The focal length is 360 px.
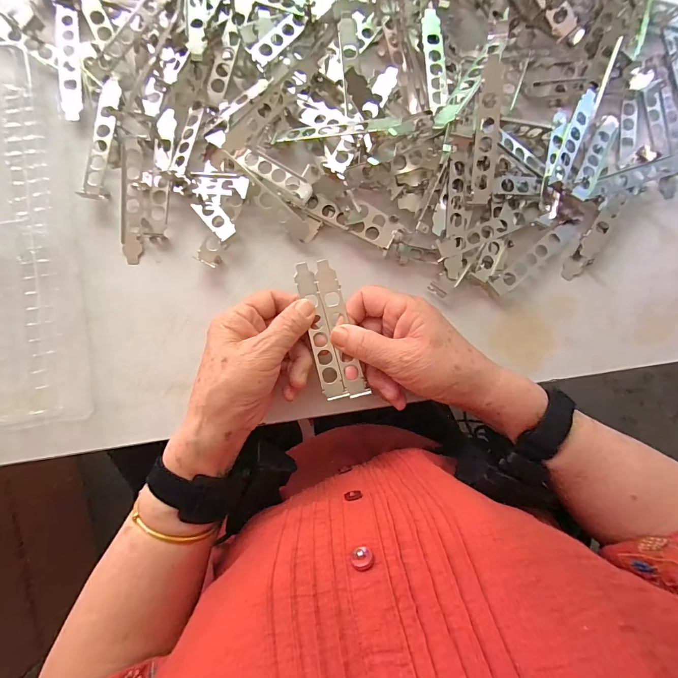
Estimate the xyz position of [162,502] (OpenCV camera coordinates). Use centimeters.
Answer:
(-12.7, 11.8, 26.1)

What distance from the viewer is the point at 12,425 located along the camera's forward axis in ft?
1.024

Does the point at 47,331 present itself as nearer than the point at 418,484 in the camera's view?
No

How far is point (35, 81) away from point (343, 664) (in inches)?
20.15

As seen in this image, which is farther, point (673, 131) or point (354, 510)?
point (673, 131)

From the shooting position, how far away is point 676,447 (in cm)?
112.2

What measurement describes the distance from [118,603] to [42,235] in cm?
31.5

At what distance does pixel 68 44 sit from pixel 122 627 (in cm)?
50.0

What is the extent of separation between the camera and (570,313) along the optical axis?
362 mm

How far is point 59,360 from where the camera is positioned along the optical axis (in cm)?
33.2

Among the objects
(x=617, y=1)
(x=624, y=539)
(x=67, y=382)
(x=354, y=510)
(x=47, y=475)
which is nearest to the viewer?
(x=354, y=510)

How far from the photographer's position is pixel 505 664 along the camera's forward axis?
148 millimetres

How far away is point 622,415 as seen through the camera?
109.3 centimetres

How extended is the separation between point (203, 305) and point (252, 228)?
0.284 ft

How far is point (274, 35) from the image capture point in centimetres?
33.5

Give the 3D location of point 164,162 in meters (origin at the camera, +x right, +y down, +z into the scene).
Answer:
(-0.163, -0.166, 0.340)

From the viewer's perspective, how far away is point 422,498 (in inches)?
9.25

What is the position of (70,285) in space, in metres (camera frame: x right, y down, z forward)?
(-0.250, -0.049, 0.338)

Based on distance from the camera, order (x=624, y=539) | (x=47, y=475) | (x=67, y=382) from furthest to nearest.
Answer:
(x=47, y=475) > (x=67, y=382) > (x=624, y=539)

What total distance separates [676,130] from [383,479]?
1.491 ft

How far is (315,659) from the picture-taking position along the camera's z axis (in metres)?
0.165

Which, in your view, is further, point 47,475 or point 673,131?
point 47,475

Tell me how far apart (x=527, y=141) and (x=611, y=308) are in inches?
7.30
